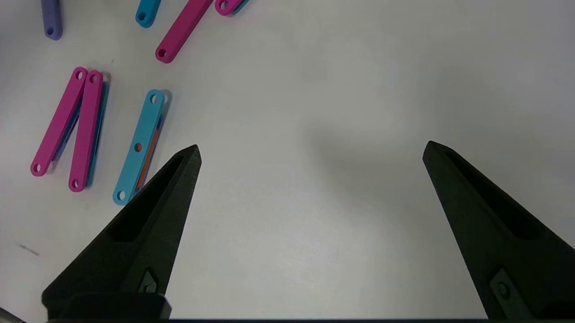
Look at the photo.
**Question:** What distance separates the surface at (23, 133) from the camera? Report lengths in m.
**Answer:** 0.343

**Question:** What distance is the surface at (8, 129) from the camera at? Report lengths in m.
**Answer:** 0.349

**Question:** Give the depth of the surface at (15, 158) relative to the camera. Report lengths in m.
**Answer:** 0.343

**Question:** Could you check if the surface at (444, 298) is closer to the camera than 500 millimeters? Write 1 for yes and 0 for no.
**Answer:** 1

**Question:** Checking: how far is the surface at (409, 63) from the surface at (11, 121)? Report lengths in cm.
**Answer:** 44.8

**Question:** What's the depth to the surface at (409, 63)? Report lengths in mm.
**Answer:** 239

